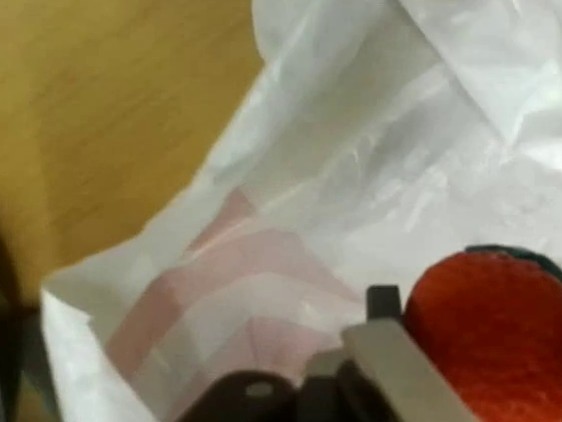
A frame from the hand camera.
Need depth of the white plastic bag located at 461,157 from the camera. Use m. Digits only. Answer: 0.278
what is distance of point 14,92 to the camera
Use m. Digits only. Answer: 0.292
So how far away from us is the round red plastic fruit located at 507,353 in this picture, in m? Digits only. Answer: 0.142
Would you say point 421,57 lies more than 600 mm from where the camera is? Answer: no
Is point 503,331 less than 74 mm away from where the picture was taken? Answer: no
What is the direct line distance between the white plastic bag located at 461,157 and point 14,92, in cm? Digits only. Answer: 17.1
